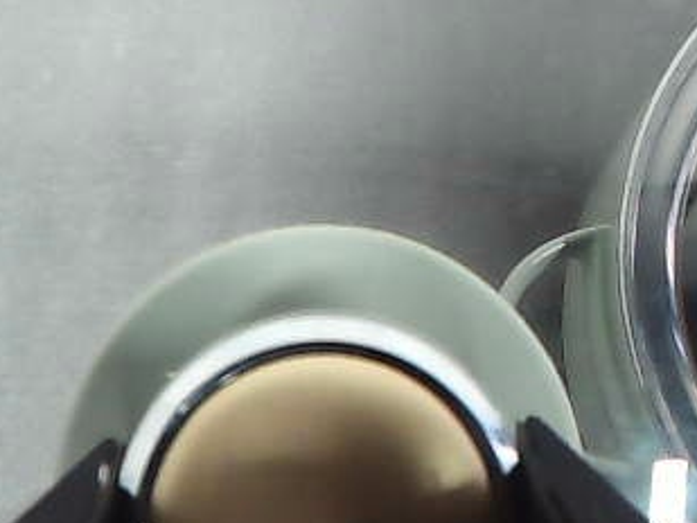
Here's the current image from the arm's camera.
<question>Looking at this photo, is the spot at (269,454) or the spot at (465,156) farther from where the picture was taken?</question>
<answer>The spot at (465,156).</answer>
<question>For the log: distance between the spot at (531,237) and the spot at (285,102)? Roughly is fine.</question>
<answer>About 128 millimeters.</answer>
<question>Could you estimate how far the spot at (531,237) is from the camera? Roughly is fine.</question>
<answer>About 437 millimeters.</answer>
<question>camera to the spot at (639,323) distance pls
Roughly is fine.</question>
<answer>About 288 millimeters.</answer>
